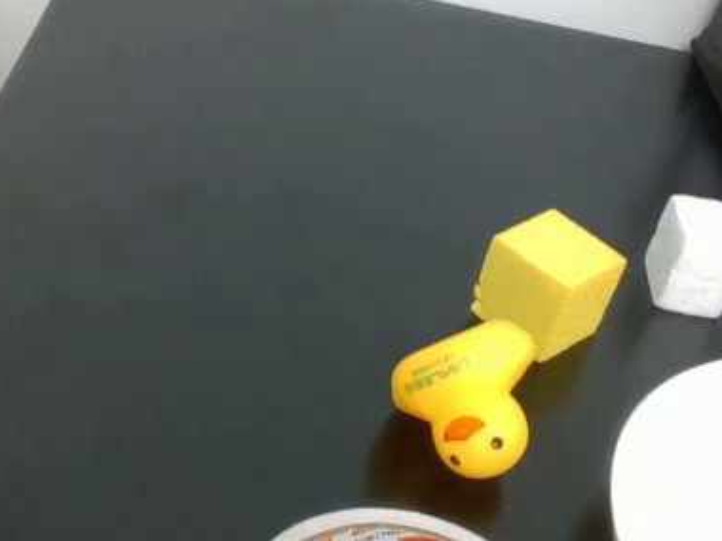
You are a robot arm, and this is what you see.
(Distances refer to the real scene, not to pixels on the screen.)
How far is it from the spot at <56, 6> over to the spot at <684, 205>?
0.313 metres.
How far back from the lens is the spot at <694, 354>?
0.457 metres.
What's the range from the camera to the spot at <679, 69>?
0.662 metres.
Of the spot at <684, 205> and the spot at <56, 6>, which sits deeper in the scene?
The spot at <56, 6>.
Report the depth value at the spot at <417, 40>.
0.623 metres.
depth of the spot at <455, 376>
0.374 metres.
